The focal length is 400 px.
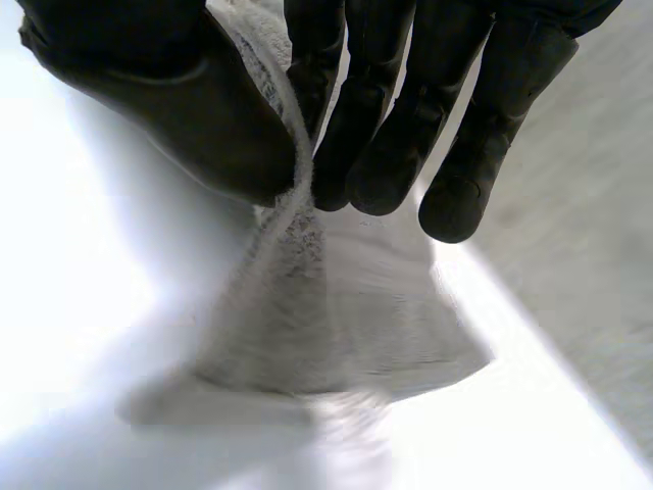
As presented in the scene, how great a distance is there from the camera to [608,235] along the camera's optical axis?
1.622 ft

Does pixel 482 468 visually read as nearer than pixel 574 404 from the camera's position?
Yes

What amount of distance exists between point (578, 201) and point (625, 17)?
0.214m

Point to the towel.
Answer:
(337,327)

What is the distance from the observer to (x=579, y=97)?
49.6 cm

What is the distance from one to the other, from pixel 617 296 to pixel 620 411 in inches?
5.93

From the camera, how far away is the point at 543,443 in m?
0.434

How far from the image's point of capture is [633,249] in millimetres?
481

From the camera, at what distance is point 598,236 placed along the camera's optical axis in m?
0.501

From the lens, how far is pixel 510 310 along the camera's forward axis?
56.2 centimetres

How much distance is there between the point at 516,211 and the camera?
55.7 cm

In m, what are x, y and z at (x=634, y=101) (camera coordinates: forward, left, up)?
(0.464, -0.363, 0.163)

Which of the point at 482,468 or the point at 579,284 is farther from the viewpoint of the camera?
the point at 579,284

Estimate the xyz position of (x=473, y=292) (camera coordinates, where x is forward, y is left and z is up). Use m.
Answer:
(0.533, -0.200, -0.067)

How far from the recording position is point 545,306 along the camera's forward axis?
0.549 metres

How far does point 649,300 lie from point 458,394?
0.277m

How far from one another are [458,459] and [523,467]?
90 millimetres
